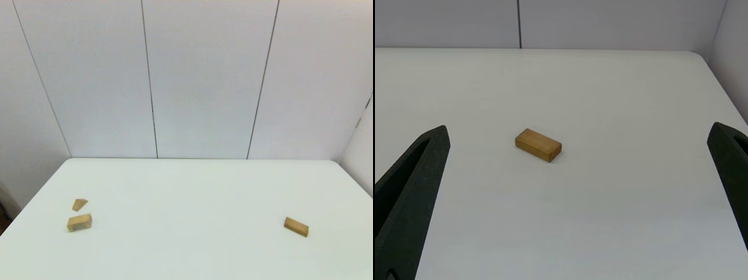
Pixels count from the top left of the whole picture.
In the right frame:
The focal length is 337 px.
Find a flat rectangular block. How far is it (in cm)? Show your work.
Position in the image: (538, 145)
Opposite edges: (517, 135), (558, 154)
Size in the image = √((558 − 517)² + (154 − 135)²) = 45 px
Actual size ≈ 6.2 cm
Depth = focal length × actual size / size in the image = 337 × 6.2 / 45 = 46.4 cm
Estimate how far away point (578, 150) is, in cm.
45.8
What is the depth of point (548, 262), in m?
0.33
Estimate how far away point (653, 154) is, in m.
0.45
